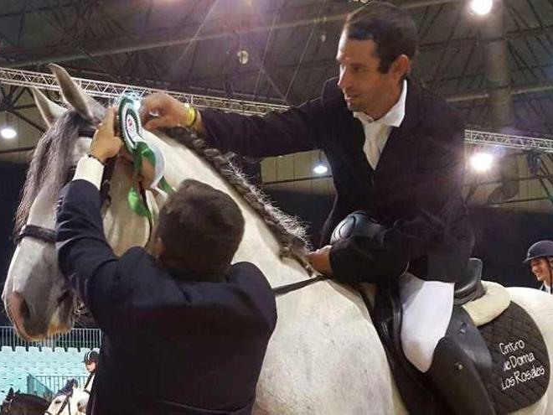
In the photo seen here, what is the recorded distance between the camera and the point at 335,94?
2.31 m

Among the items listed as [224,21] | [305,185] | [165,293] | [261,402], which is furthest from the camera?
[305,185]

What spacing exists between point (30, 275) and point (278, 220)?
683 mm

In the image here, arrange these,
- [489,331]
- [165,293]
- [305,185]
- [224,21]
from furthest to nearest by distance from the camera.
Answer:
1. [305,185]
2. [224,21]
3. [489,331]
4. [165,293]

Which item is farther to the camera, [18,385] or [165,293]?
[18,385]

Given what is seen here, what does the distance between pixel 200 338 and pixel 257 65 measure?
12812 mm

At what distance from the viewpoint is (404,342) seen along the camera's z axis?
6.70 feet

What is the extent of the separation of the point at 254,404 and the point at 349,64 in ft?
2.91

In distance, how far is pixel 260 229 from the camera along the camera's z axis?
2.13 meters

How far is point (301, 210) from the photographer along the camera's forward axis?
681 inches

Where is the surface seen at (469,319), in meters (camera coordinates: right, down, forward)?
(0.54, 0.31, 2.27)

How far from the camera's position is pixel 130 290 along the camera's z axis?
1477 millimetres

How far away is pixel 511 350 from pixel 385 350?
1.57ft

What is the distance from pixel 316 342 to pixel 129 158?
2.05 feet

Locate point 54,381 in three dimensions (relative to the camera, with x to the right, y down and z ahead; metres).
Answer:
(-3.64, 2.85, 13.21)

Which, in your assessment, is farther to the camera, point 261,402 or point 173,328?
point 261,402

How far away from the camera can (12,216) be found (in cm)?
1481

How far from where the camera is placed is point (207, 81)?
14.4m

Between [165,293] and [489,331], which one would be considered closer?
[165,293]

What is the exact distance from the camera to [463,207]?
2289 mm

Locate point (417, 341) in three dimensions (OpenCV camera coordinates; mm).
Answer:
(347, 330, 2015)

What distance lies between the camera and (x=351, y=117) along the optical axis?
88.3 inches

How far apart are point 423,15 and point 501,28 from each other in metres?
1.45
